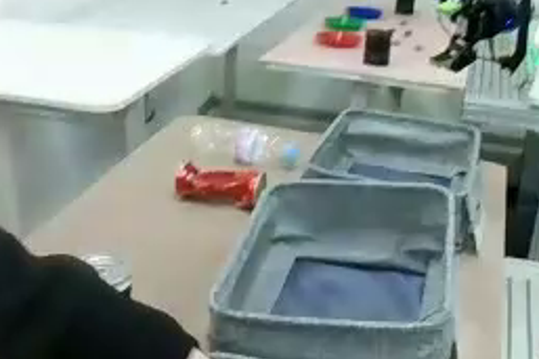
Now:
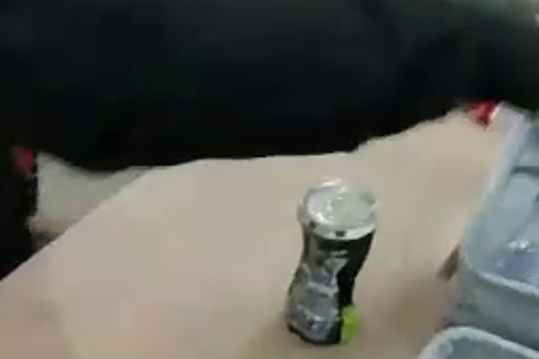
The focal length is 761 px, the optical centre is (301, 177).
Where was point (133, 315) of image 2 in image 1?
out of view
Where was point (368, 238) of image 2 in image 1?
[126, 293]
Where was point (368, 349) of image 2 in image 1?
out of view
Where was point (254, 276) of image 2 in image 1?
hidden
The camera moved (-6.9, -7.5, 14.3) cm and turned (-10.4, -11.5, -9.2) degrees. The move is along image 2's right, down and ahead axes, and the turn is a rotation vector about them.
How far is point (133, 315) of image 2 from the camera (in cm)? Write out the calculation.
Same point in image 1: out of view, so can't triangulate
Depth by eye ≈ 58.2 cm
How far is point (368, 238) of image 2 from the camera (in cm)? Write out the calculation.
Same point in image 1: (126, 293)
Lens distortion: small
Corrected for the turn = (126, 293) rotated by (10.4, 11.5, 9.2) degrees = (278, 137)
Disparity in y = 137 - 238 = -101 px
Pixels from centre = 137 - 177 = -40 px
Depth = (focal length * move down - pixels from centre * move ahead) / disparity = (761 * (-7.5) - (-40) * 14.3) / (-101) = (-5707.5 - (-572)) / (-101) = -5135.5 / (-101) = 50.8 cm
